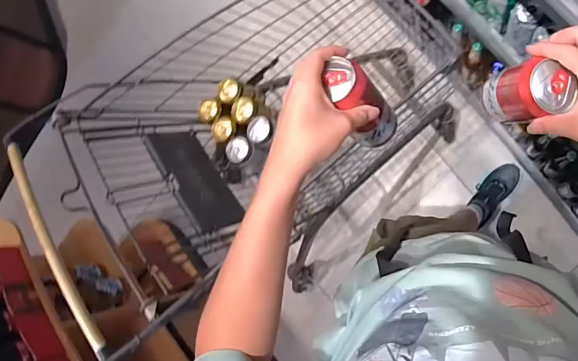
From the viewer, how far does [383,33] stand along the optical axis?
1.048 metres

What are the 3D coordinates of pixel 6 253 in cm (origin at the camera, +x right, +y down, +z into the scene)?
(-70.7, 14.7, 90.8)

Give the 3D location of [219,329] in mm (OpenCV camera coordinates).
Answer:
(-72, 140, 412)

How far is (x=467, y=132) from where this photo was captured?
1378 mm

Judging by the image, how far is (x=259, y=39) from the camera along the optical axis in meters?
1.011

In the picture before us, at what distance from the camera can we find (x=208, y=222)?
2.968 feet

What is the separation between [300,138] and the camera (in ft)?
1.376

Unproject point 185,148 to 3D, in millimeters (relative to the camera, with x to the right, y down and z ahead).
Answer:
(-247, -77, 1022)

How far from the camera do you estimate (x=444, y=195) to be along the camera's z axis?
1.404 metres

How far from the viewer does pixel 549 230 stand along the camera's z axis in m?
1.230

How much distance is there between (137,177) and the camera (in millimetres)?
878

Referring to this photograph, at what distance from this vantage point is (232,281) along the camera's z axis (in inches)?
16.50

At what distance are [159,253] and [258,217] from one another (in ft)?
3.705
